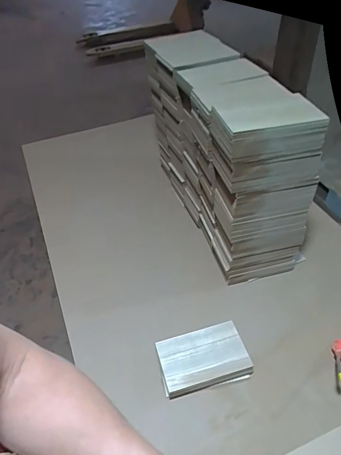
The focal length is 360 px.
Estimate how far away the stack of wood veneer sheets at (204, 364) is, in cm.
67.2
